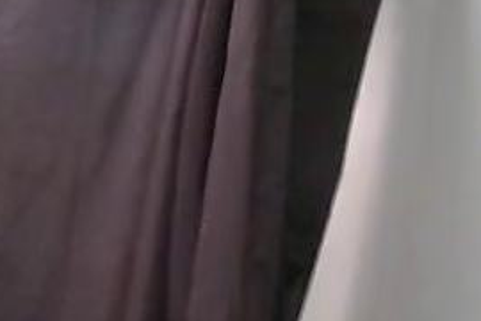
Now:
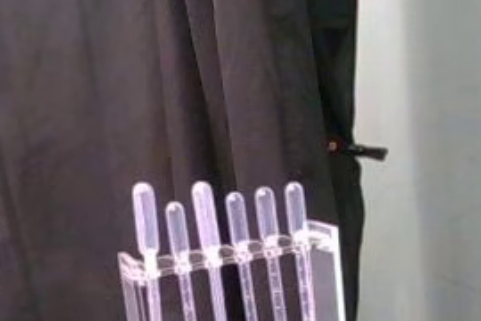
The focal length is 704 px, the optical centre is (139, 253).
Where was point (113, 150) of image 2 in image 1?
[66, 313]
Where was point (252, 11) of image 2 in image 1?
[233, 248]
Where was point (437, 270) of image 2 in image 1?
out of view
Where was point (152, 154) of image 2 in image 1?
out of view
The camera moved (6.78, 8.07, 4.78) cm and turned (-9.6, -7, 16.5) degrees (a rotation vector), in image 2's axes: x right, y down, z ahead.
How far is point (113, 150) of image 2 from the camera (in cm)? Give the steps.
Same point in image 1: (66, 313)
Lens distortion: small
With the camera's turn undone = (66, 313) rotated by (9.6, 7, -16.5) degrees = (154, 202)
Parallax in y = 202 - 150 = 52 px
Pixels from centre = 202 - 253 = -51 px
Depth = (focal length × move down - pixels from centre × move ahead) / parallax = (704 × 8.07 - (-51) × 4.78) / 52 = (5681.28 - (-243.78)) / 52 = 5925.06 / 52 = 113.9 cm
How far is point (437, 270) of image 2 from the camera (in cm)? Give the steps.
Same point in image 1: out of view, so can't triangulate
Estimated depth ≈ 115.6 cm
